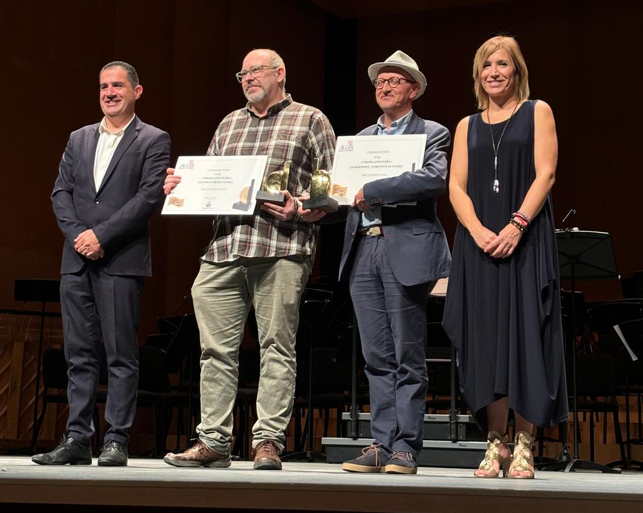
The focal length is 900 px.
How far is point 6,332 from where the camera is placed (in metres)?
6.72

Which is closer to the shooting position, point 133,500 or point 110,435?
point 133,500

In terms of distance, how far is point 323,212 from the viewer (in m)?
3.13

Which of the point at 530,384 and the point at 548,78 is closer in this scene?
the point at 530,384

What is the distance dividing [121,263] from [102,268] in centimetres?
7

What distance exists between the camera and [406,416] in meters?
3.00

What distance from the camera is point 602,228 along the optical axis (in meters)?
9.09

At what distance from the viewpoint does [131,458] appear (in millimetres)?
4664

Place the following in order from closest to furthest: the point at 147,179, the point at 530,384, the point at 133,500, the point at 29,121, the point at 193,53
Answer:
the point at 133,500, the point at 530,384, the point at 147,179, the point at 29,121, the point at 193,53

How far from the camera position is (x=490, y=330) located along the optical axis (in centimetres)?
289

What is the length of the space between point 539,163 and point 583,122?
6.90 metres

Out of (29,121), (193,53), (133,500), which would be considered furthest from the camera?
(193,53)

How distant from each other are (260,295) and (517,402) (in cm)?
98

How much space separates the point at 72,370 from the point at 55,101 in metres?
4.60

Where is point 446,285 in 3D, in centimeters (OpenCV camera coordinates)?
(62, 15, 448)

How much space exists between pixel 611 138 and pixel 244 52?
390cm

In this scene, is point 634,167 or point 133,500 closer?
point 133,500

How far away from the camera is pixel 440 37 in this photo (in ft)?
33.1

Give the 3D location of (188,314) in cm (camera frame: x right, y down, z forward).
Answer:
(-81, 36, 550)

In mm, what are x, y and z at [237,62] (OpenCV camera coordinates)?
(-866, -1993, 9219)

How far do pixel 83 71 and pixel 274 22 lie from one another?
2729 mm

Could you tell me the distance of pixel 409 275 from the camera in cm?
304

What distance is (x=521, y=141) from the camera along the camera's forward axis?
294cm
